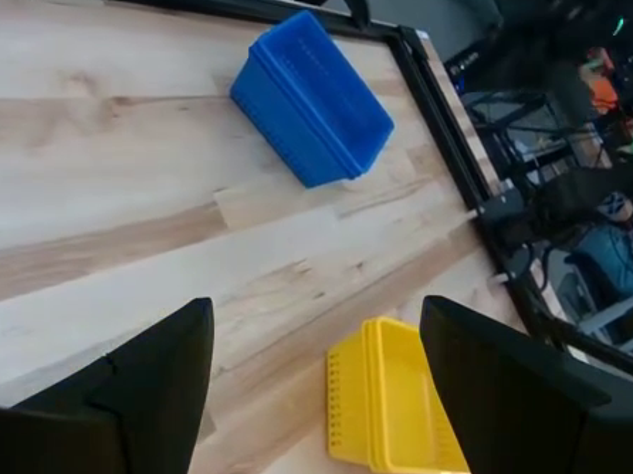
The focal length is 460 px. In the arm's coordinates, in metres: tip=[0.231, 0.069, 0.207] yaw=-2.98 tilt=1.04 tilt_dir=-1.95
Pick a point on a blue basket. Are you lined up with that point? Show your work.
Blue basket: pixel (320, 136)
Going straight down, the gripper lands at: (37, 408)
Gap right in the image ≈ 0.164 m
Gap up in the image ≈ 0.237 m
Image right, in the arm's axes = (cos(yaw), sin(yaw)) = (cos(-2.98), sin(-2.98)) = (-0.987, -0.161)
Image up, in the arm's axes = (-sin(yaw), cos(yaw)) = (0.161, -0.987)
Move = gap right × image right + gap up × image up = 0.164 × (-0.987, -0.161) + 0.237 × (0.161, -0.987) = (-0.124, -0.260) m
Target = tip + move = (0.231, 0.069) + (-0.124, -0.260) = (0.107, -0.191) m
Distance to move = √((-0.124)² + (-0.260)²) = 0.288 m
Lined up (within 0.02 m)? 0.288 ≥ 0.02, so no
